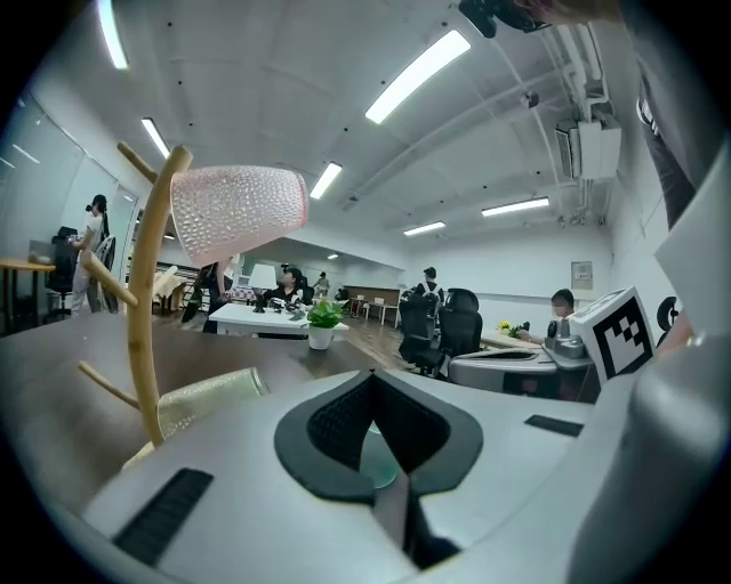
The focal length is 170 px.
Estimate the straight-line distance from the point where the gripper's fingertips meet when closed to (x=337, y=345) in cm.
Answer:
71.7

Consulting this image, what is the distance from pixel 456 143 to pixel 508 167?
103.5 cm

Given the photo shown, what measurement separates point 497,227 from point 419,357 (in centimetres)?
451.8

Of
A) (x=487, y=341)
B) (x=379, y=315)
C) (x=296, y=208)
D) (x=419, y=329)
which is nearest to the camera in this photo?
(x=296, y=208)

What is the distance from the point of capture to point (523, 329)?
1.686 m

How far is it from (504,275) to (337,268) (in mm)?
4950

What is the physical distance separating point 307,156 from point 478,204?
12.573 ft

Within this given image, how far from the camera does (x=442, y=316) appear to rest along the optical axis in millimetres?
1361

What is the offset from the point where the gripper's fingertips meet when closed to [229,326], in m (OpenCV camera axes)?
(-0.802, 0.169, 0.715)

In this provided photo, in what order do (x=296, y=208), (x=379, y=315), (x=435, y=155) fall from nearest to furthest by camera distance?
(x=296, y=208) → (x=435, y=155) → (x=379, y=315)

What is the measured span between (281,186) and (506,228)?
5565 mm

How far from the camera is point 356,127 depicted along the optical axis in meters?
2.197

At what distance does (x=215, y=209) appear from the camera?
0.086 m

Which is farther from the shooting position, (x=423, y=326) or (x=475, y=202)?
(x=475, y=202)

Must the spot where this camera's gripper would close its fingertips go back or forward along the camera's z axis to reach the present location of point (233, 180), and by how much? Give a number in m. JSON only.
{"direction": "back", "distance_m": 0.019}

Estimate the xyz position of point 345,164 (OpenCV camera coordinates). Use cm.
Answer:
(-45.8, -257.5, 314.0)

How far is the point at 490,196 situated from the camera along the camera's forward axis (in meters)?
2.965

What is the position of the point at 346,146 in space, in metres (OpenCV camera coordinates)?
(-0.384, -2.615, 2.649)

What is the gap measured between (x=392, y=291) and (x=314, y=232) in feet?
10.166

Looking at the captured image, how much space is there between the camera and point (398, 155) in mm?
2707

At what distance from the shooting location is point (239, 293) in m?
2.594

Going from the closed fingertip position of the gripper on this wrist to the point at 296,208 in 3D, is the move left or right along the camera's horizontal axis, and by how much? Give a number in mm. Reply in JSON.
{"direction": "left", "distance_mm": 65}

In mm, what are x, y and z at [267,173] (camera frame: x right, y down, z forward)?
(-76, -87, 107)

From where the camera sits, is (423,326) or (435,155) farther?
(435,155)

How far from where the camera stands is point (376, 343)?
11.217ft

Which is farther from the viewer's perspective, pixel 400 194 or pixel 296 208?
pixel 400 194

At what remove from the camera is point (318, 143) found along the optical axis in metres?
2.577
